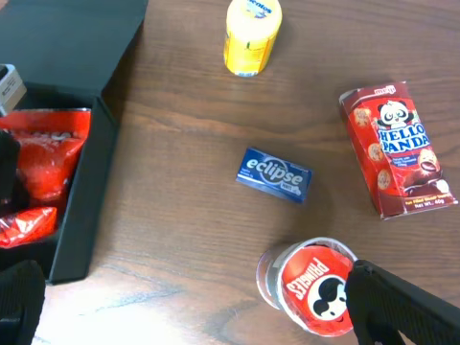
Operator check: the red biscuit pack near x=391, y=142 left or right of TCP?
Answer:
right
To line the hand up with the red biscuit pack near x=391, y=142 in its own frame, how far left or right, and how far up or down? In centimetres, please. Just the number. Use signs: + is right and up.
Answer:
20.7, -3.6
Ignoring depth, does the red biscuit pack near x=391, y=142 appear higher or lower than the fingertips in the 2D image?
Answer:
higher
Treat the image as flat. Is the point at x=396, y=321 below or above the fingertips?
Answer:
below
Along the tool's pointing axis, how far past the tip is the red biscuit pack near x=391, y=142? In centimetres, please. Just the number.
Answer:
23.8
